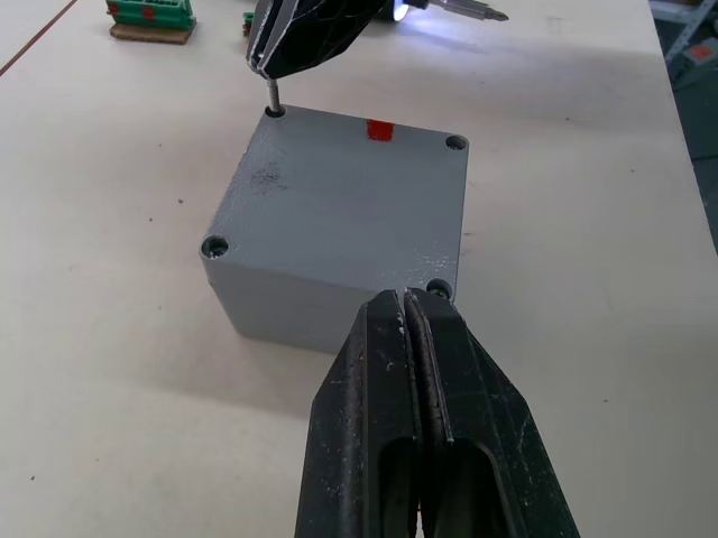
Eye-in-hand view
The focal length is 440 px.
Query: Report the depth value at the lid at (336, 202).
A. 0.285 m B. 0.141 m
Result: B.
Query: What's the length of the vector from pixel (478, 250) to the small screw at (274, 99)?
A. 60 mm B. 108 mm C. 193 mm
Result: B.
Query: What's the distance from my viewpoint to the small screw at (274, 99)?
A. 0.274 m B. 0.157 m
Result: B.
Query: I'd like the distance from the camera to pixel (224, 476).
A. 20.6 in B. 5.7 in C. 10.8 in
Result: B.
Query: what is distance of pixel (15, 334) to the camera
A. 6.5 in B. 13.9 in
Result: A.
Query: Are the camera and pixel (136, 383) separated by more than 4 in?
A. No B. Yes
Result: B.
